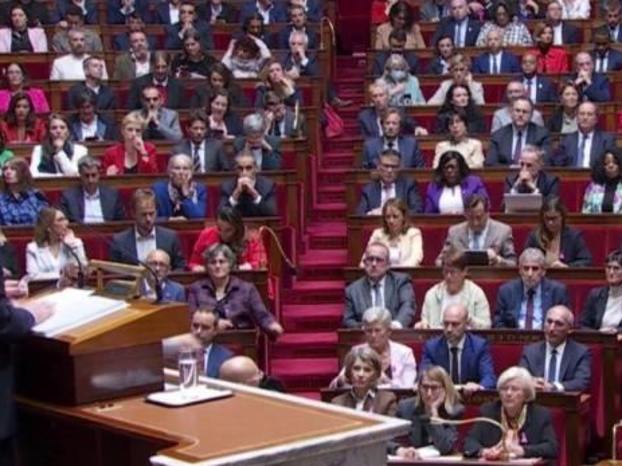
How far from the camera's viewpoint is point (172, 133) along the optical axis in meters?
13.5

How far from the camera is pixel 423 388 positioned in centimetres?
870

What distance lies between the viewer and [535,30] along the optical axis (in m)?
16.1

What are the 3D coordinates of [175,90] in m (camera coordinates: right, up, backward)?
(-0.64, 0.67, -14.53)

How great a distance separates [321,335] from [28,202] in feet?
3.97

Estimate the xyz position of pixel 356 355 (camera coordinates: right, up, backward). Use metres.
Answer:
(0.13, -0.35, -8.76)

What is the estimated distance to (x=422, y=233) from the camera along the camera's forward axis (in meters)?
11.5

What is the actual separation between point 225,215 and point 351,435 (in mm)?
7095

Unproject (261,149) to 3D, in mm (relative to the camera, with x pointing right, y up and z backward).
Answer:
(-207, 347, -12863)

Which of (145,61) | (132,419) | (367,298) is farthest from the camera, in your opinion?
(145,61)

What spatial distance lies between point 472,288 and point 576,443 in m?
1.66

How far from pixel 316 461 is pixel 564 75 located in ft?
35.2

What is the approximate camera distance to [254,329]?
9.93 meters

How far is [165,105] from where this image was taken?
1446 cm

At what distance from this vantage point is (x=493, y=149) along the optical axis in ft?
42.0

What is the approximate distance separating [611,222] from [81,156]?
2496mm

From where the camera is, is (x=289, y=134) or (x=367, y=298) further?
(x=289, y=134)

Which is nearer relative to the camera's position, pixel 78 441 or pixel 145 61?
pixel 78 441

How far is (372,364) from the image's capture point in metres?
8.75

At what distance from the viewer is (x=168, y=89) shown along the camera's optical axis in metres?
14.5

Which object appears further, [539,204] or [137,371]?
[539,204]

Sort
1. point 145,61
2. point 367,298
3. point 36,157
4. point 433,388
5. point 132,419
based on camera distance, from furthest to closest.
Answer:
1. point 145,61
2. point 36,157
3. point 367,298
4. point 433,388
5. point 132,419

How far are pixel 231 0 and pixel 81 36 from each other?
281 centimetres
